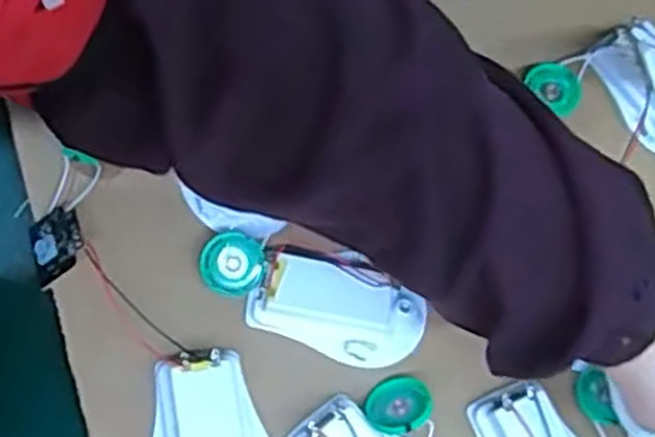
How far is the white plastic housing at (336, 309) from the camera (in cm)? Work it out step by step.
Edges: (264, 277), (420, 341)
Physical span ≈ 7.5 cm
Apparent span = sqrt((420 - 264)^2 + (341 - 277)^2) = 169 px
Focal length ≈ 850 px
Depth = focal length * physical span / apparent span = 850 * 7.5 / 169 = 37.7 cm
